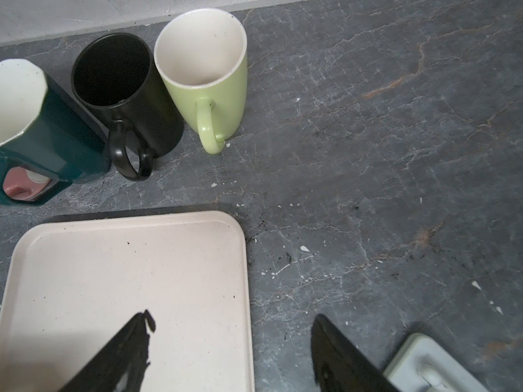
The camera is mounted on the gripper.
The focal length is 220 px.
<question>Lateral alignment with the tray seen at 91,272: which direction should the gripper move? Answer in JSON.</question>
<answer>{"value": "left"}</answer>
<question>Should the gripper go up or down in the frame to approach the green mug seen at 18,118? Answer in JSON.</question>
<answer>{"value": "up"}</answer>
<question>In the camera view, which horizontal direction from the green mug is the gripper in? Answer in JSON.</question>
<answer>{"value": "right"}</answer>
<question>Does the green mug need to move down or up in the image so that it reaches the tray seen at 91,272? Answer in JSON.</question>
<answer>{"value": "down"}</answer>
